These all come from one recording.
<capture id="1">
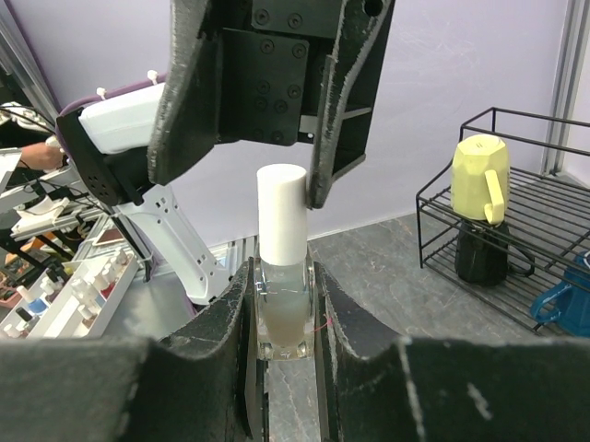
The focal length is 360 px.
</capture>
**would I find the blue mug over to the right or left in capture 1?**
right

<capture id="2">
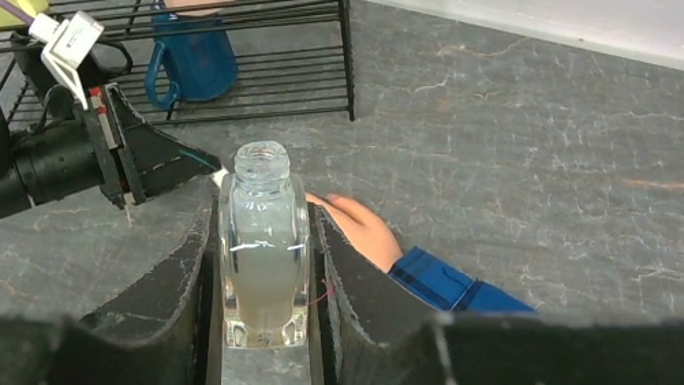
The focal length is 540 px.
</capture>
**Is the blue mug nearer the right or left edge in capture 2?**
left

